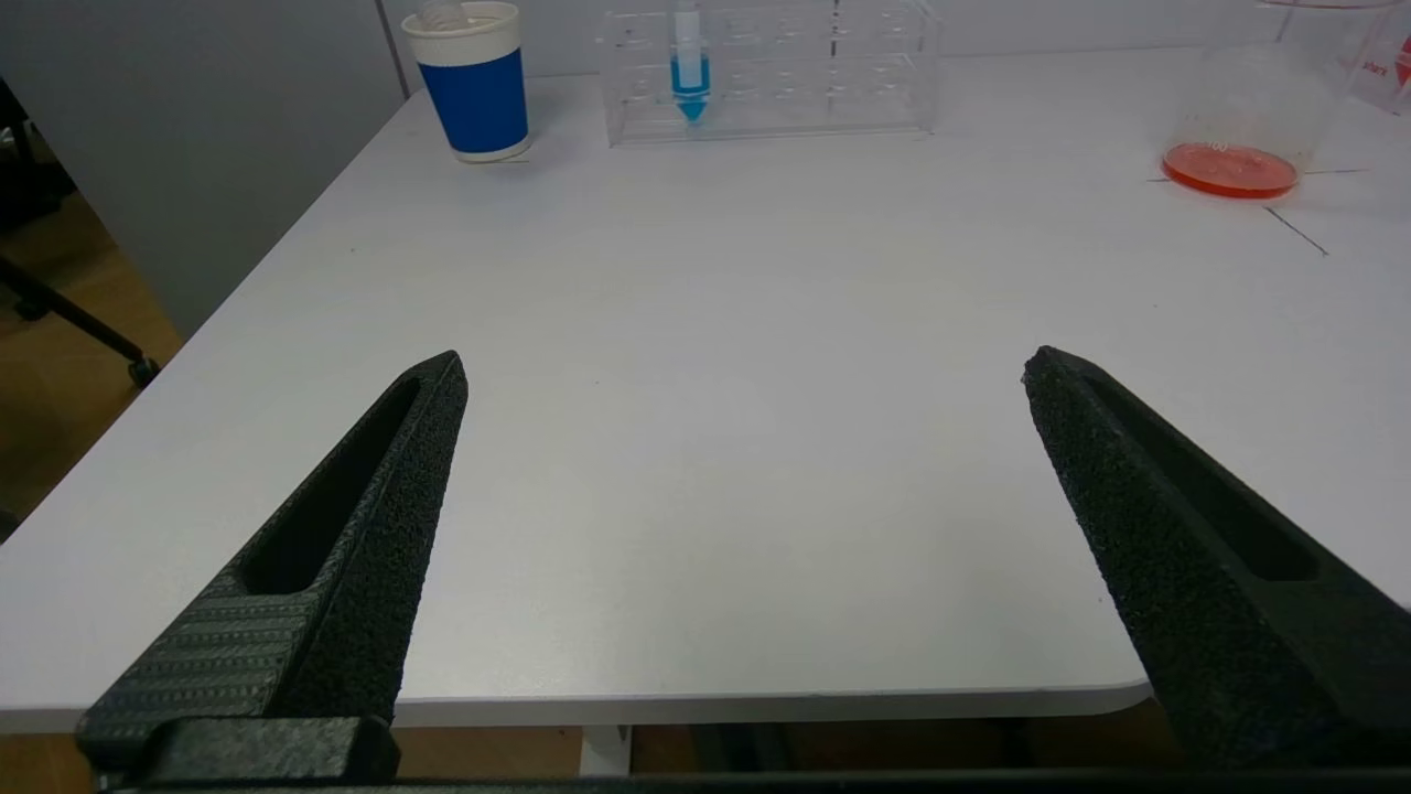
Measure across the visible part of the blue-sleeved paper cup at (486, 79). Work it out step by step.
Physical size ≈ 6.4 cm
Opposite edges: (430, 93), (521, 71)
Size in pixels = √((521 − 430)² + (93 − 71)²) = 94 px
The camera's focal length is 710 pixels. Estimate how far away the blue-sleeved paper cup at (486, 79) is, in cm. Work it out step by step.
Depth = focal length × physical size / size in pixels = 710 × 6.4 / 94 = 48.3 cm
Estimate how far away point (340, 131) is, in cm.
78.5
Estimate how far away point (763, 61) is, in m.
0.598
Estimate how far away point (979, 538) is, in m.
0.252
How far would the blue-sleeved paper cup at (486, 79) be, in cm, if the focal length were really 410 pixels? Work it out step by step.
Depth = focal length × physical size / size in pixels = 410 × 6.4 / 94 = 27.9 cm
